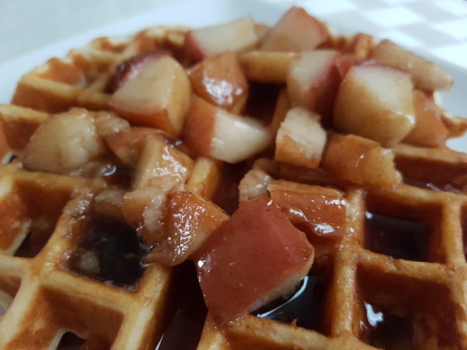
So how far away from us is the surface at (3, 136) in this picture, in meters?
0.220
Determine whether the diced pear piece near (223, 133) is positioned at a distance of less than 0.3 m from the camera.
Yes.
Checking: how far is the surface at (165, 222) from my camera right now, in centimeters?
18.1
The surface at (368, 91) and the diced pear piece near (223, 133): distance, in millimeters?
43
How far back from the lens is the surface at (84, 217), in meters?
0.197
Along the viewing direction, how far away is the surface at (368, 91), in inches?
7.8
